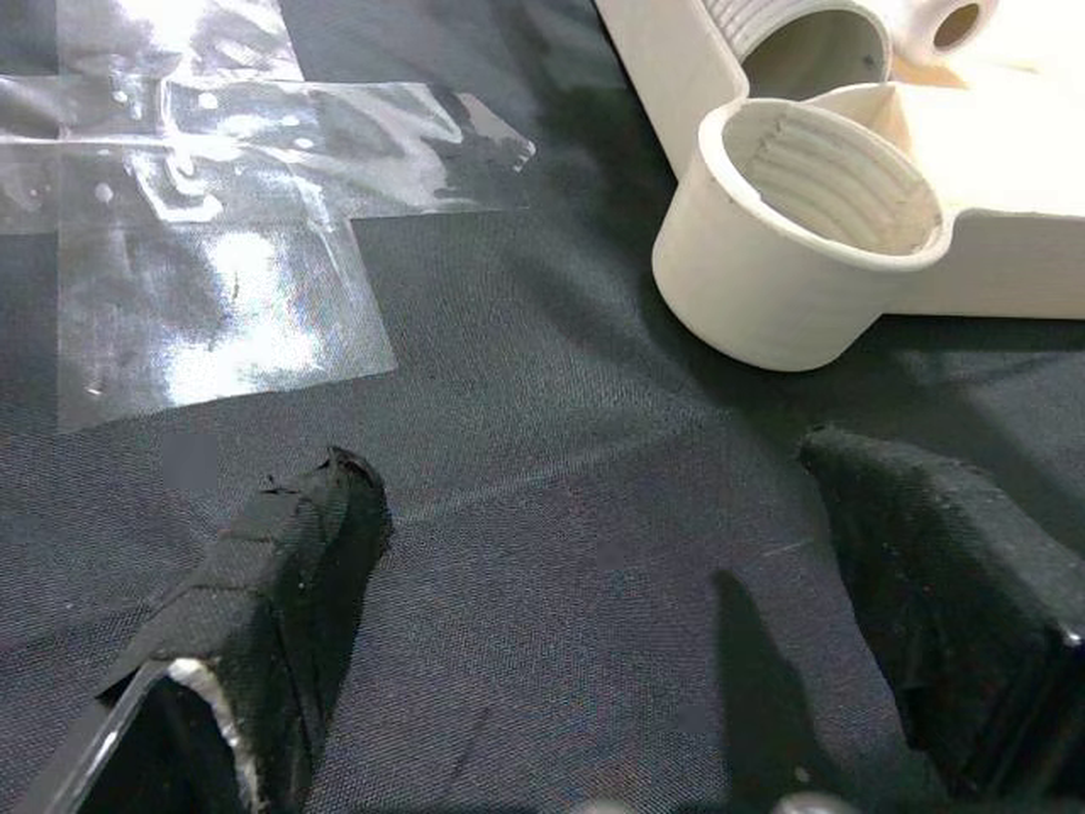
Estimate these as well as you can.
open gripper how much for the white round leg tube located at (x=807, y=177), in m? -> About 0.057 metres.
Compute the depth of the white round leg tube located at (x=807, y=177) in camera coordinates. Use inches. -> Approximately 7.4 inches.
